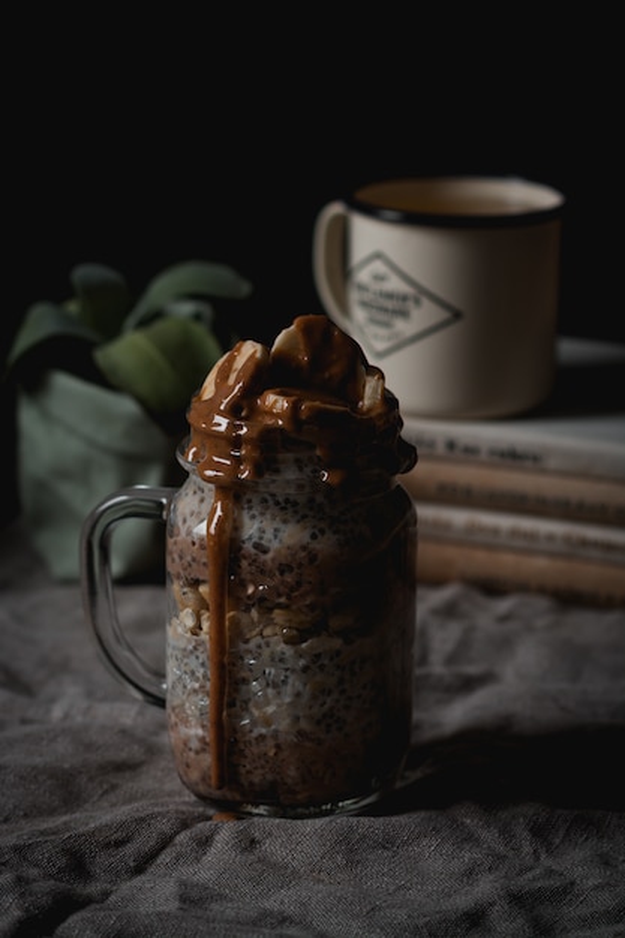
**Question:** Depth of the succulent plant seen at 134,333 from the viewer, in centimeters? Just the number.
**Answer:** 91.6

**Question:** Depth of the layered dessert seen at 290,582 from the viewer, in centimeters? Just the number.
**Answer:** 69.0

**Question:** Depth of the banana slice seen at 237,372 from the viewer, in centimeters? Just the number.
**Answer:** 69.2

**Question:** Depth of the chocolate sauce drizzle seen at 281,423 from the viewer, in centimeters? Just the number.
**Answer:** 68.1

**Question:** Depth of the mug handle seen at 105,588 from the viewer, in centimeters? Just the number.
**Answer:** 75.4

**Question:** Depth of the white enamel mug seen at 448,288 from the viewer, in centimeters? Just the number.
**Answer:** 91.1

